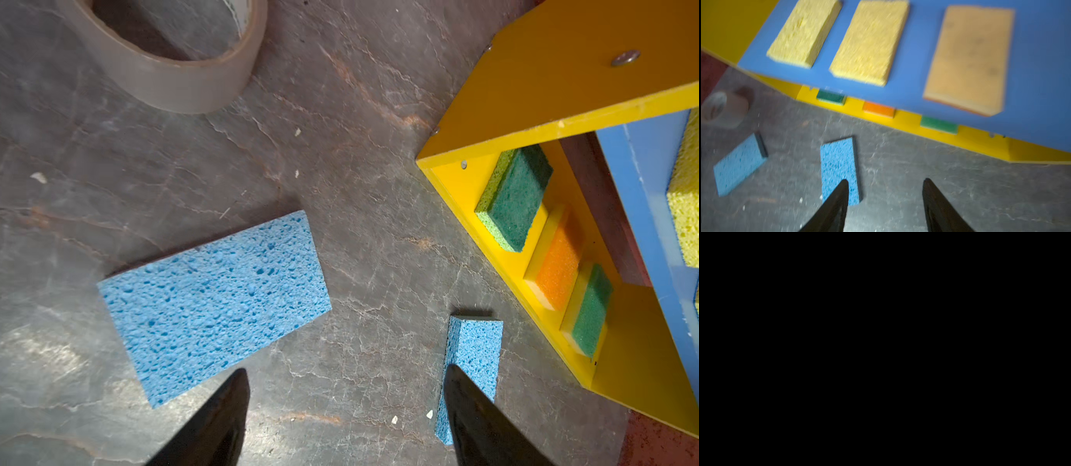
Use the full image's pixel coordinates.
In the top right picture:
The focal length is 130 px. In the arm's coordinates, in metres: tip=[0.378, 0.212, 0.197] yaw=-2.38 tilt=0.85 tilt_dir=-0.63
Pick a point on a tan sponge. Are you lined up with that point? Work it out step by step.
Tan sponge: pixel (969, 60)
Going straight down, the gripper lands at: (900, 173)
Gap right in the picture ~ 0.087 m
Gap up in the picture ~ 0.107 m
Picture right, in the arm's axes = (cos(yaw), sin(yaw)) = (cos(-2.38), sin(-2.38)) = (-0.724, -0.690)
Picture up, in the arm's axes = (-sin(yaw), cos(yaw)) = (0.690, -0.724)
Move = gap right * picture right + gap up * picture up = 0.087 * (-0.724, -0.690) + 0.107 * (0.690, -0.724) = (0.011, -0.137) m
Target = tip + move = (0.378, 0.212) + (0.011, -0.137) = (0.389, 0.075) m
Length of the move = sqrt(0.011**2 + (-0.137)**2) = 0.137 m
Lined up (within 0.02 m)? 0.137 >= 0.02, so no
